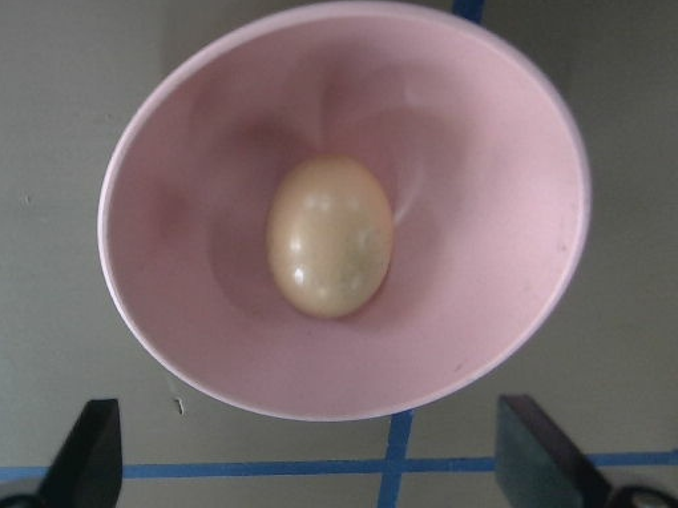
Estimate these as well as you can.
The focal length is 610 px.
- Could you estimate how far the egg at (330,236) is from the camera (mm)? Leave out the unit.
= 193
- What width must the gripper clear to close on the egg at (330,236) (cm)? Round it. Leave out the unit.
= 4
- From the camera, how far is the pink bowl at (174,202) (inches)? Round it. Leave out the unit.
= 8
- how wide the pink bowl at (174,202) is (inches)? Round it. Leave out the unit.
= 5
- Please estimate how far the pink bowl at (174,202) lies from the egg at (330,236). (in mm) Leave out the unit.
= 51
